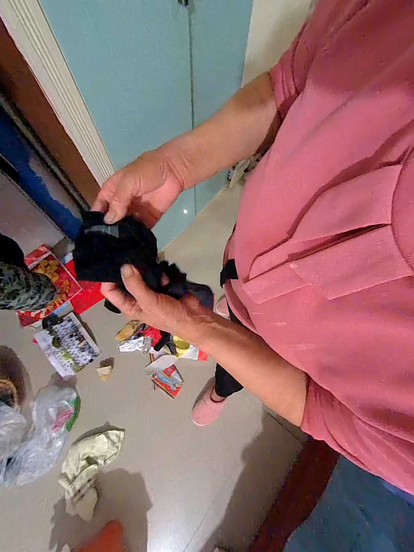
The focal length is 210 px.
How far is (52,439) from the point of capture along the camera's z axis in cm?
98.2

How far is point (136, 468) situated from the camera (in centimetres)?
101.5

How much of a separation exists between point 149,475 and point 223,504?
1.223 ft

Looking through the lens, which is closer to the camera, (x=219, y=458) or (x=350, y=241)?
(x=350, y=241)

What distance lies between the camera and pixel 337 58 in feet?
0.507

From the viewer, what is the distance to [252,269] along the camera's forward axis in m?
0.246

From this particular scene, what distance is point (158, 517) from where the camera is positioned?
944 mm

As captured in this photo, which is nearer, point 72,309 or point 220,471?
point 220,471

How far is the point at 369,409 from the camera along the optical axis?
15.7cm

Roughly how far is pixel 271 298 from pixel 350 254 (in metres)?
0.093

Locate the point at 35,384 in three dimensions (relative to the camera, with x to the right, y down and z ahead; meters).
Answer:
(-0.885, 0.562, 1.105)

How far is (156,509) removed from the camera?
0.962m

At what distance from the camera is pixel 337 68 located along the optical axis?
6.13 inches

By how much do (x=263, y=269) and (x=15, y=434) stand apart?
1396mm

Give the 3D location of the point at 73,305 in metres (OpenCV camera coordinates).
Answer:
(-0.788, 0.173, 1.262)

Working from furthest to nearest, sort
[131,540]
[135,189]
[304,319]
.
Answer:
1. [131,540]
2. [135,189]
3. [304,319]

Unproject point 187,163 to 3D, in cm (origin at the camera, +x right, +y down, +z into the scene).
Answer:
(-2.6, -14.8, 28.2)

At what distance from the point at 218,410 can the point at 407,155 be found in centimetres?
117.3

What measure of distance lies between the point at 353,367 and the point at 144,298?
0.213 m

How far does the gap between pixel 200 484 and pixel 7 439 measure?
0.912m

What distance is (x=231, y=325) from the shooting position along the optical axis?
1.026 ft

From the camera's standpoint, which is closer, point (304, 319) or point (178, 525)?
point (304, 319)

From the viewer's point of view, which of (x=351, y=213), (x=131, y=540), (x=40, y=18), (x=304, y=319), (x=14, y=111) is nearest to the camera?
(x=351, y=213)
